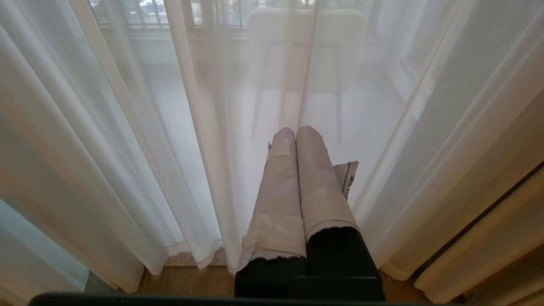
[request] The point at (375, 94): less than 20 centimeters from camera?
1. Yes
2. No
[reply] 2
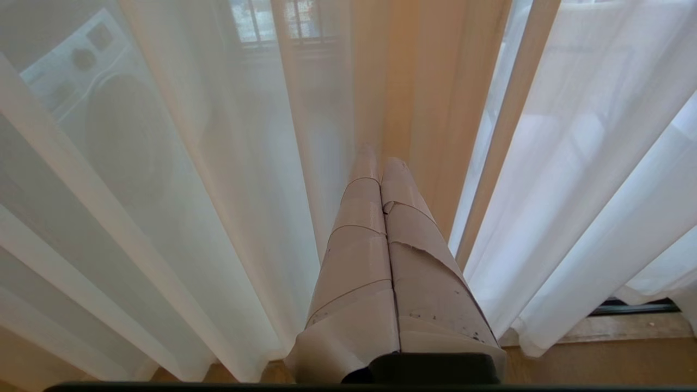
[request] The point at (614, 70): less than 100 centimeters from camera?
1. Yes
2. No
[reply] 1
